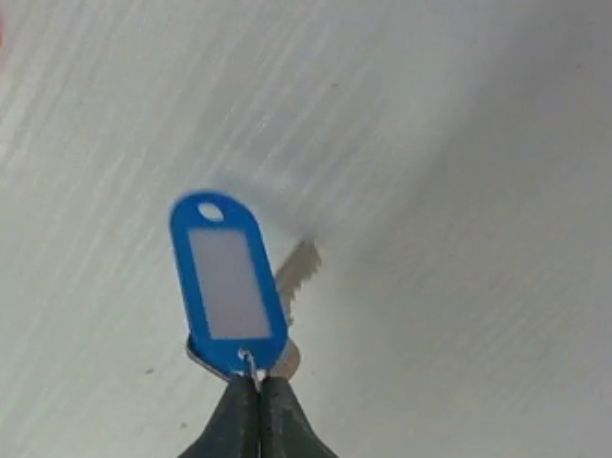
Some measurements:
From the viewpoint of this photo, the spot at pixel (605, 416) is 21.2cm away.
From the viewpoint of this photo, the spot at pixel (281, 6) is 17.2cm away.
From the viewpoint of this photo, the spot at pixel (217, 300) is 15.6cm away.
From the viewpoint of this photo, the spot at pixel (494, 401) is 20.9cm away.
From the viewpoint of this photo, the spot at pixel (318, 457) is 9.7cm away.
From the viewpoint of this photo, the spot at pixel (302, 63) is 17.7cm away.
